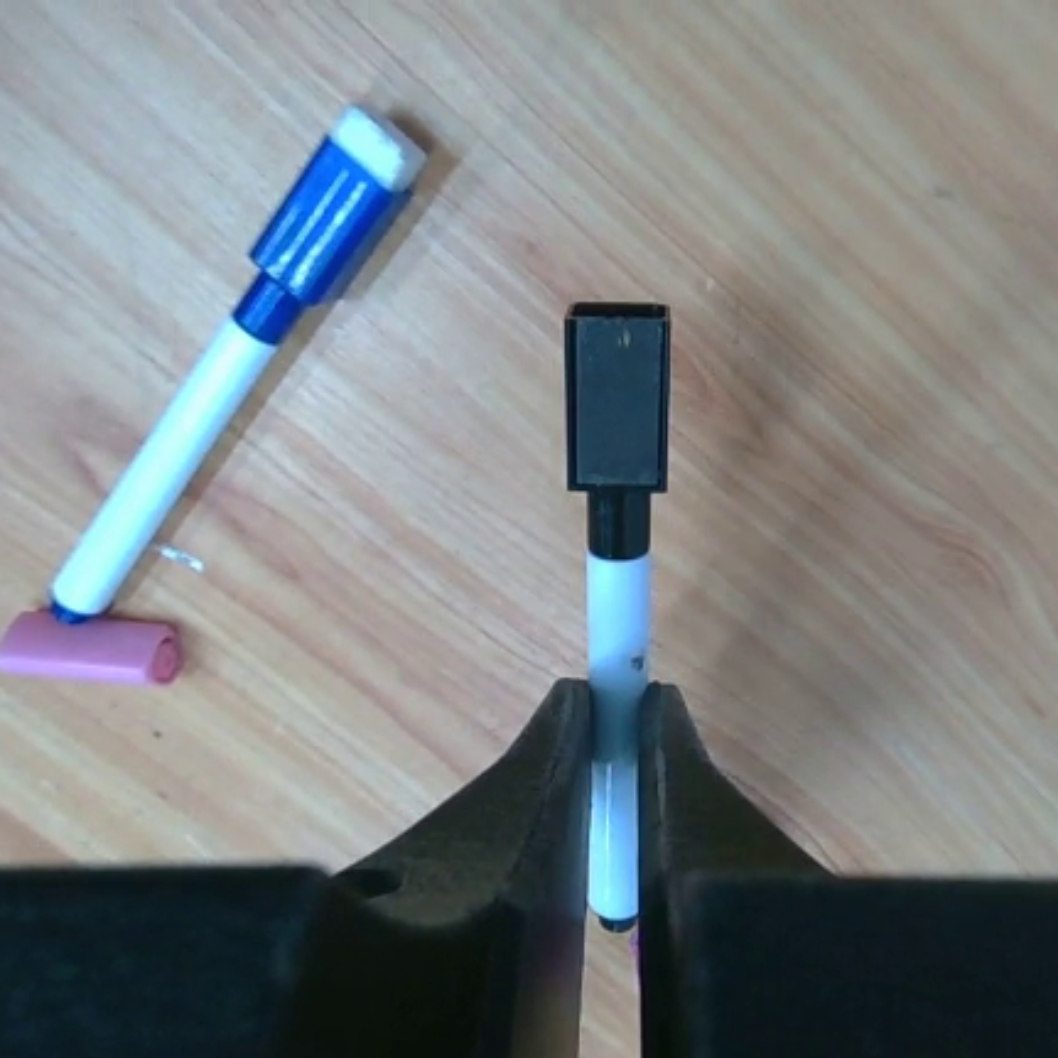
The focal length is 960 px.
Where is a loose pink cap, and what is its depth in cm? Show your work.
Pixel: (92, 651)
Opposite edges: (0, 639), (183, 656)
Apparent size = √((183 − 0)² + (656 − 639)²) = 184 px
True size ≈ 3.3 cm
Depth = focal length × true size / apparent size = 960 × 3.3 / 184 = 17.2 cm
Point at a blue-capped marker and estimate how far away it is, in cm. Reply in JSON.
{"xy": [335, 202], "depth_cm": 14.4}
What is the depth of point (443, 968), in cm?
4.5
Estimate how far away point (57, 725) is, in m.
0.20
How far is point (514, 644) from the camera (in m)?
0.18
